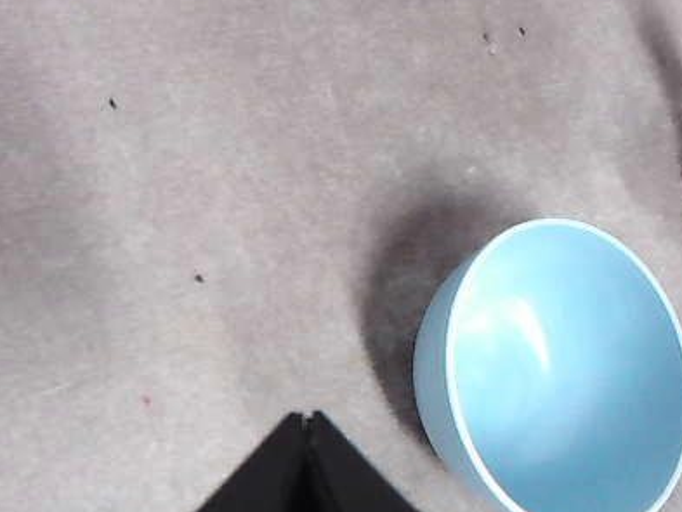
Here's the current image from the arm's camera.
The estimated depth of the bowl at (552, 377) from the camera is 355 mm.
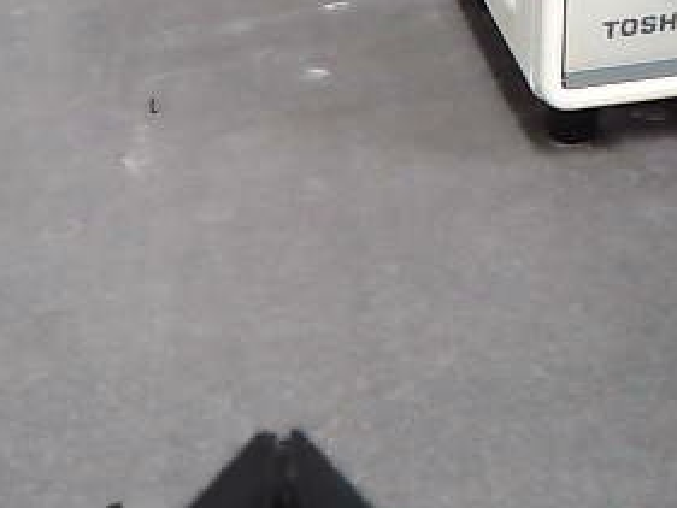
The estimated depth of pixel (574, 485) from the camera is 278 mm.
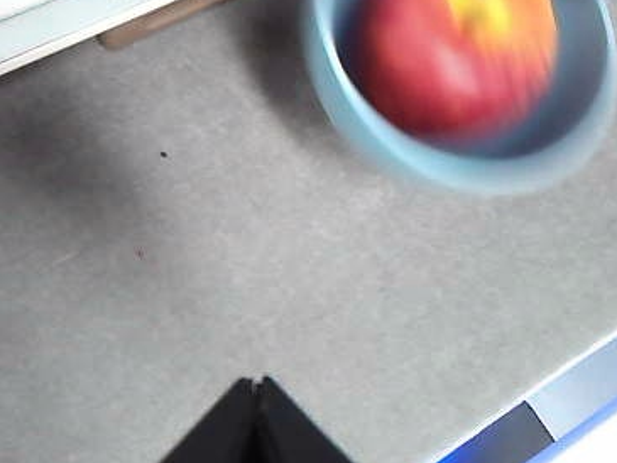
The estimated depth of pixel (163, 136) from the camera is 359 mm.
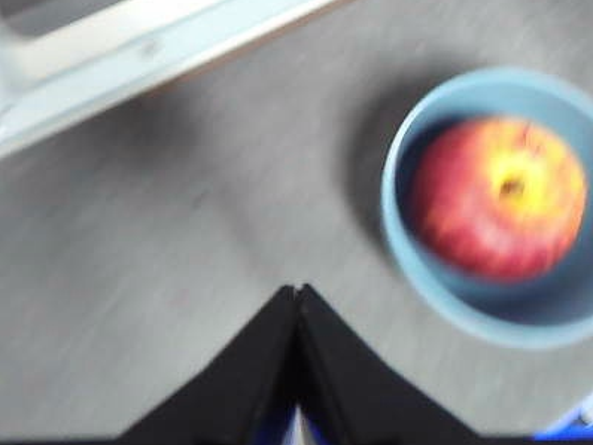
The estimated depth of pixel (113, 244) from the camera is 316 mm.
